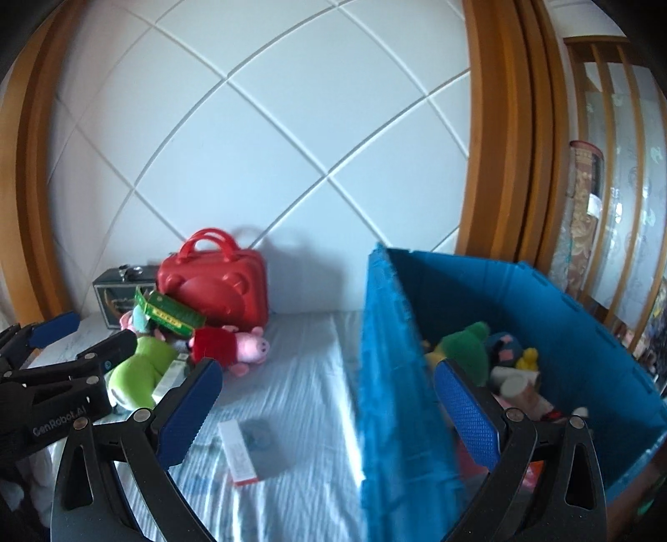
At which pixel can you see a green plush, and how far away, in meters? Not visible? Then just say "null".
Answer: 139,373, 0.40 meters
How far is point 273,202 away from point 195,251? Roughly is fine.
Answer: 0.26 meters
